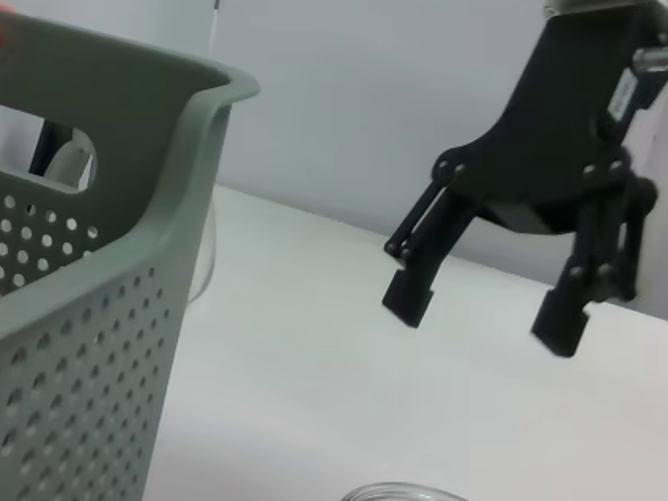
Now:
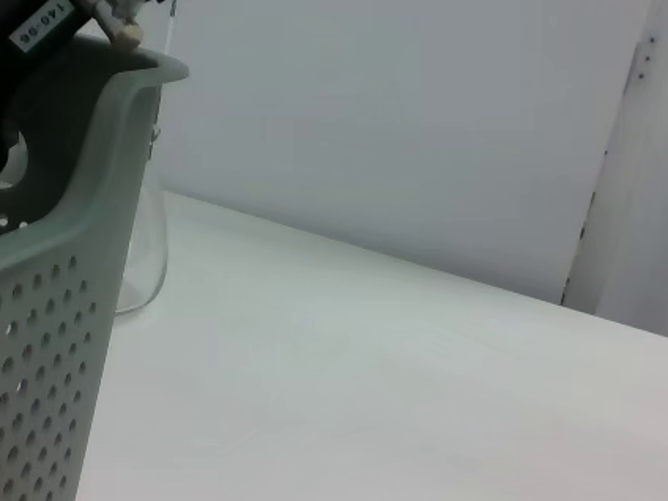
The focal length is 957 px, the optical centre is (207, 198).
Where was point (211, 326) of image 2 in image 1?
[259, 318]
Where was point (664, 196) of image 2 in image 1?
out of view
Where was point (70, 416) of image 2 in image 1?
[143, 417]
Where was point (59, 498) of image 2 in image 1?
[130, 494]
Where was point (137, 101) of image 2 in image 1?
[215, 117]
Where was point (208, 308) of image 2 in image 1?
[255, 299]
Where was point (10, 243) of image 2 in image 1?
[100, 259]
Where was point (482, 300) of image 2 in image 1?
[525, 292]
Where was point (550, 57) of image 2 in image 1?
hidden
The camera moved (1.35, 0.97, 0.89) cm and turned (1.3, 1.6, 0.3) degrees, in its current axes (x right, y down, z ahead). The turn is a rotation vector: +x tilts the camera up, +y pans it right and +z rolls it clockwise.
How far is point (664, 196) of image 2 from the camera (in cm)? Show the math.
In image 1: out of view, so can't triangulate
Estimated depth ≈ 81.4 cm
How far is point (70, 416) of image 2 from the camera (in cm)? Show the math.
In image 1: (143, 417)
Lens distortion: small
Corrected for the turn = (143, 417) rotated by (-1.3, -1.6, -0.3) degrees = (117, 441)
Parallax in x = 117 − 70 = 47 px
Pixels from centre = 117 − 207 = -90 px
Depth = (focal length × move right − pixels from centre × move ahead) ÷ parallax = (957 × 1.35 − (-90) × 0.89) ÷ 47 = (1291.95 − (-80.1)) ÷ 47 = 1372.05 ÷ 47 = 29.2 cm
